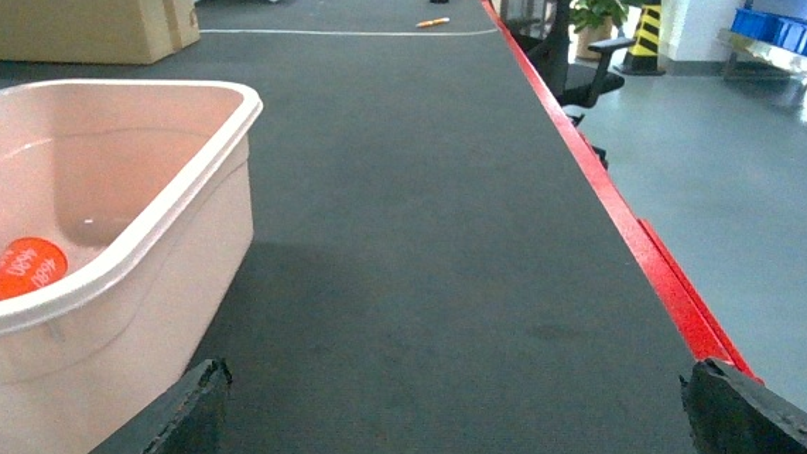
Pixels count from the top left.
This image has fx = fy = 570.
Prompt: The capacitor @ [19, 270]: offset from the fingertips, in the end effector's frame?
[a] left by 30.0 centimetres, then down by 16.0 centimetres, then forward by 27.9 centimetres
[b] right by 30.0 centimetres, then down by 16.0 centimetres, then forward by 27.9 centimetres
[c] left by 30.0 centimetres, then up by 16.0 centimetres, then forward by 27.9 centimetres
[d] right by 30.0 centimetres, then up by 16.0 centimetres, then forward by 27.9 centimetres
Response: a

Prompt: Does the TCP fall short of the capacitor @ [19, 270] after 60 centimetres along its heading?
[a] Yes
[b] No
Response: b

